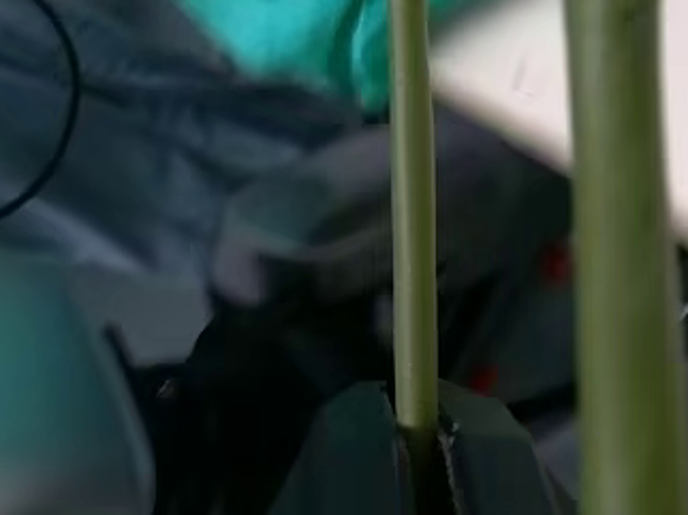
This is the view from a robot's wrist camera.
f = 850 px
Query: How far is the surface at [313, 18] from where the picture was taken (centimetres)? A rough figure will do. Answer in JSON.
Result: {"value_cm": 24}
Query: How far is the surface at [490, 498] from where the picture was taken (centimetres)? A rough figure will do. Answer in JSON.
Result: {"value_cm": 7}
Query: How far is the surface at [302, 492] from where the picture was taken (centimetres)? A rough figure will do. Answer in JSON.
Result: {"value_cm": 7}
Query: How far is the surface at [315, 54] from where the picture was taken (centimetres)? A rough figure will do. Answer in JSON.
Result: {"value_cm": 25}
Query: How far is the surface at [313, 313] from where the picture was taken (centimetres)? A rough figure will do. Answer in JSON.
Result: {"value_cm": 44}
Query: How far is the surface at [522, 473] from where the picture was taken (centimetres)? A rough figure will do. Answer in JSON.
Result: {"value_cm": 7}
